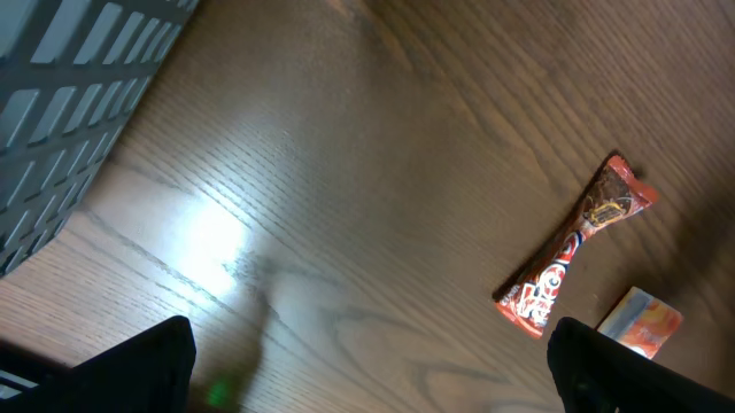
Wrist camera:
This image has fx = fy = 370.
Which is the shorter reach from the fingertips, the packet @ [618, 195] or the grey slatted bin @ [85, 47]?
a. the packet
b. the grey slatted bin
b. the grey slatted bin
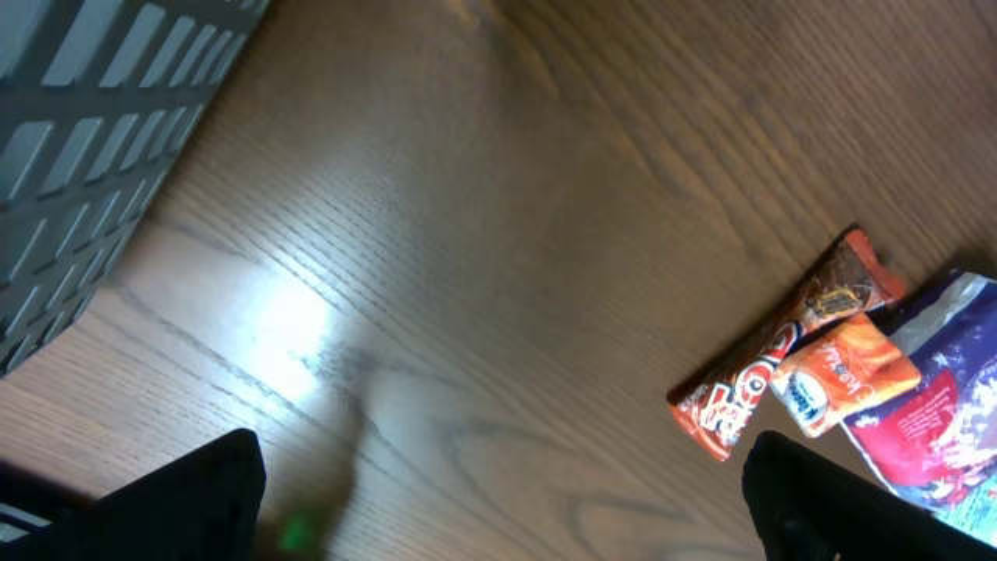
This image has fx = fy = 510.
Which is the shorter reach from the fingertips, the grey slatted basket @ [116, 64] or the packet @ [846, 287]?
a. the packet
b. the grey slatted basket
b. the grey slatted basket
